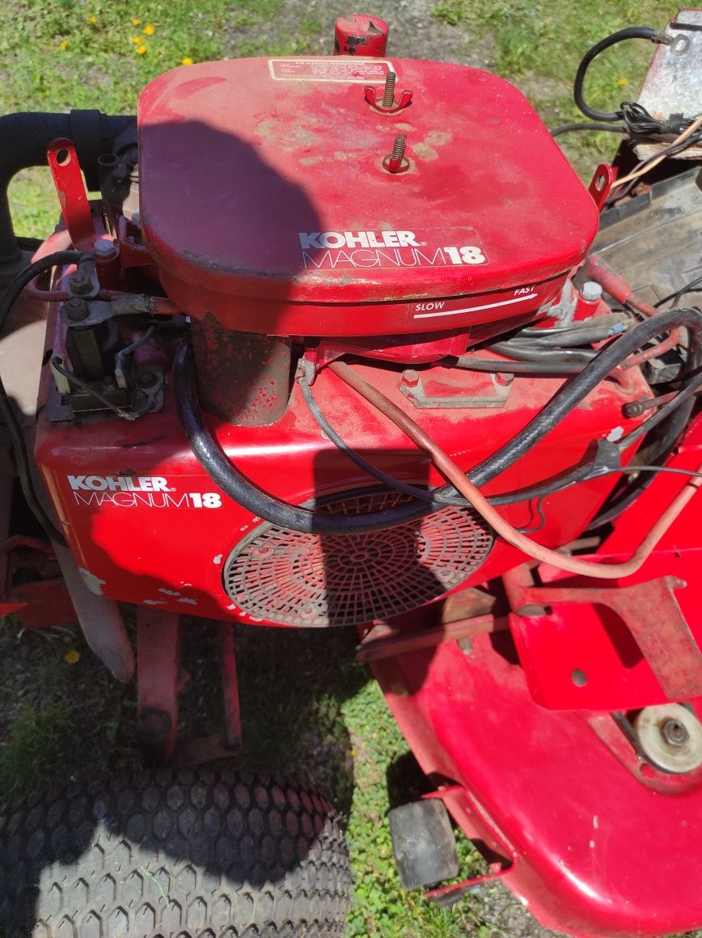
Input: How long is the circular fan grille please?
[A] 19.2 centimetres
[B] 7.3 centimetres
[C] 11.8 centimetres
Output: A
